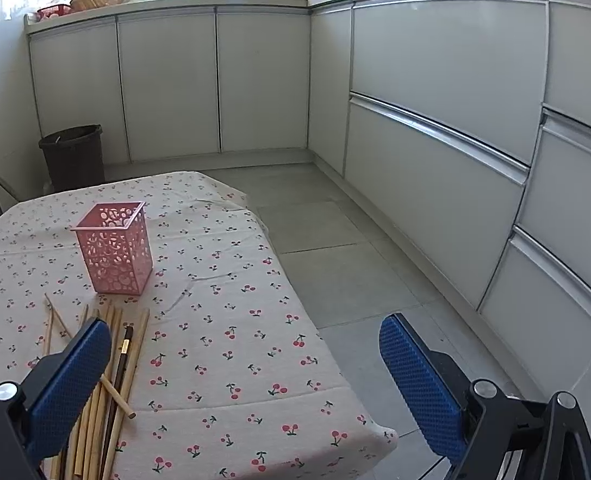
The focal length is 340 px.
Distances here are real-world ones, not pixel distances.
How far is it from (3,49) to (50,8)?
1.230 ft

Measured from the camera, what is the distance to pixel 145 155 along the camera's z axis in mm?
1328

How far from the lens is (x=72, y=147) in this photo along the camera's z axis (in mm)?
943

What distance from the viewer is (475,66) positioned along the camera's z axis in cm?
54.2

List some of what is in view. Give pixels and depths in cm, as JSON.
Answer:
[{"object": "small table", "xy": [252, 417], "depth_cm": 27.3}, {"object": "holder", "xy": [115, 246], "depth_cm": 35.6}]

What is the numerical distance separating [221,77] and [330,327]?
42.62 inches

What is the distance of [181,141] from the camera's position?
4.429 feet

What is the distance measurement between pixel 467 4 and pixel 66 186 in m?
1.347

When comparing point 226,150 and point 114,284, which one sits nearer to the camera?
point 114,284

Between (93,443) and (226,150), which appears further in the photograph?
(226,150)

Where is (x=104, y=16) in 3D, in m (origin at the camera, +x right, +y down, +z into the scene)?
(-0.723, -0.892, 0.945)

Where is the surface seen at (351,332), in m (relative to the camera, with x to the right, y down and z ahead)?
(0.128, 0.205, 0.720)

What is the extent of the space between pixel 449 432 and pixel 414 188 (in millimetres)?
843

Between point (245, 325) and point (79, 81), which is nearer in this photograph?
point (245, 325)

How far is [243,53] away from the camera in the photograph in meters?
1.228

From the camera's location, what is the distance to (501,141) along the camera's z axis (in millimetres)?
532

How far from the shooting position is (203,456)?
0.766 ft

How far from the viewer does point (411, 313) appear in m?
0.778
